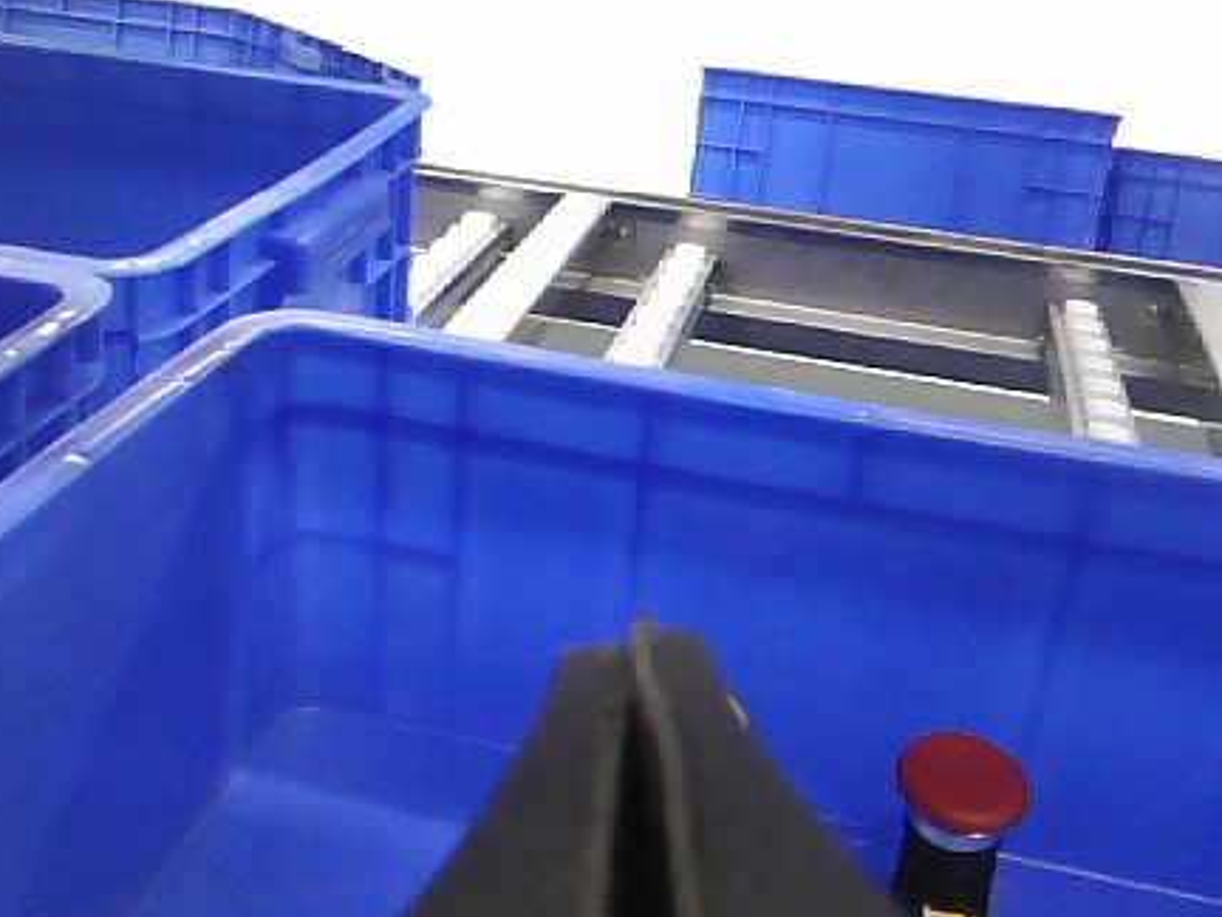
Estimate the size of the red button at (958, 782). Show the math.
True size ≈ 3.7 cm
Endpoints: (898, 782), (1025, 782)
Size in pixels = 1025 − 898 = 127 px
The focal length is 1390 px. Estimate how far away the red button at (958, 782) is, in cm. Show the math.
Distance = focal length × true size ÷ size in pixels = 1390 × 3.7 ÷ 127 = 40.5 cm
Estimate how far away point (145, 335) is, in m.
0.521
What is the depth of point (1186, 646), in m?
0.444
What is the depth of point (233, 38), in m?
1.619
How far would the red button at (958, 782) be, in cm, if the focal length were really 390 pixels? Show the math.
Distance = focal length × true size ÷ size in pixels = 390 × 3.7 ÷ 127 = 11.4 cm
